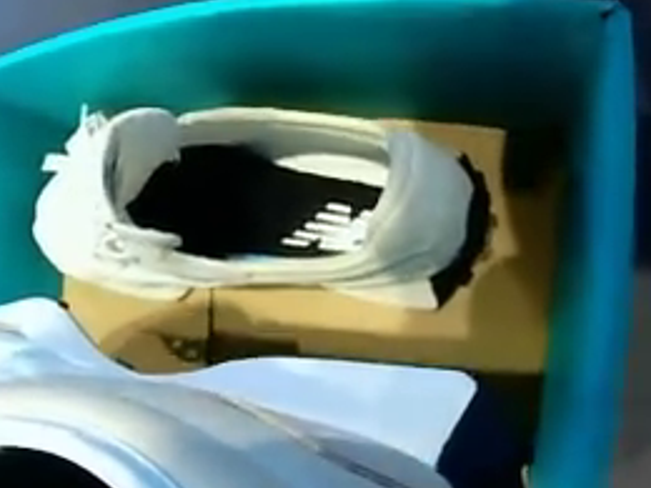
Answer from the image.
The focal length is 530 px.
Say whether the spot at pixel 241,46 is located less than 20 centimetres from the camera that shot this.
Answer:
no
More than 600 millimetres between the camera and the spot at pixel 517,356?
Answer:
no
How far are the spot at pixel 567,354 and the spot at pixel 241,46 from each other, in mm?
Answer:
203 millimetres
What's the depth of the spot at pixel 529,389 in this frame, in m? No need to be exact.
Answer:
0.28 metres
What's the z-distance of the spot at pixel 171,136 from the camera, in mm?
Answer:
231 millimetres
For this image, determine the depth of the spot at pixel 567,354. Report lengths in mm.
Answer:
197 millimetres
